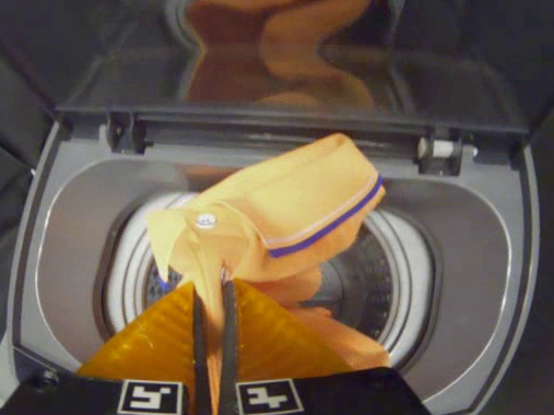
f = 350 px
By my estimate, the orange garment near x=274, y=213 is 16.3cm from the camera.
The camera sees the small grey top-loading washing machine near x=482, y=261 at a depth of 19.9cm.
Looking through the camera, point x=174, y=357 is about 9.2cm away.
